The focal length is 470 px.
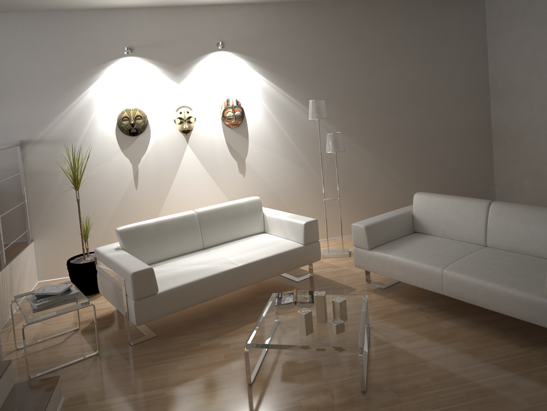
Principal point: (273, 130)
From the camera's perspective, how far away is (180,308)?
11.4 ft

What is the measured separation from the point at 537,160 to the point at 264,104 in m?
3.12

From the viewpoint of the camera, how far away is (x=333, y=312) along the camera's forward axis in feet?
9.86

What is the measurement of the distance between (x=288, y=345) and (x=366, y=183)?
10.2 ft

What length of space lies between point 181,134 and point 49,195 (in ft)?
4.90

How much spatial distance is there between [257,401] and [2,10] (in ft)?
13.9

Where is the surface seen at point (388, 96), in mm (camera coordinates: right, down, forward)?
(1388, -415, 5641)

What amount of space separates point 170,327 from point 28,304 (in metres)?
1.04

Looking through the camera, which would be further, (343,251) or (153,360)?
(343,251)

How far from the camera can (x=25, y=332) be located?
378 centimetres

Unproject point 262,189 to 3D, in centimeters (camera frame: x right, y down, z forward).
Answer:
(-13, 67, 537)

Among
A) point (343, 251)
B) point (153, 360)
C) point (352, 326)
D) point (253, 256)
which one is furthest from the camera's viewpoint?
point (343, 251)

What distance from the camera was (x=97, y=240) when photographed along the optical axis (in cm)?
503

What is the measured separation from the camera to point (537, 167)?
5259mm

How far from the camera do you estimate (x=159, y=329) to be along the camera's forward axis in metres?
3.63

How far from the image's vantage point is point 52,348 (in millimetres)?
3475

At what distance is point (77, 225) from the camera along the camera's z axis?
4.98m

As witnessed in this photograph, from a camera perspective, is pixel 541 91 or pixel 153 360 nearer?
pixel 153 360

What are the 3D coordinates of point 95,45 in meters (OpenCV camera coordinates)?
(-1.88, -0.90, 4.94)

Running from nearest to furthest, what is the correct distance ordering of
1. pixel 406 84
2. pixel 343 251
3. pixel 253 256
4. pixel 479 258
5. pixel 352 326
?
pixel 352 326
pixel 479 258
pixel 253 256
pixel 343 251
pixel 406 84

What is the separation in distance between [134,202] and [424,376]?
3413 mm

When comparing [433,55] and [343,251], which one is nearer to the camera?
[343,251]

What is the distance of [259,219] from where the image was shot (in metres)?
4.67
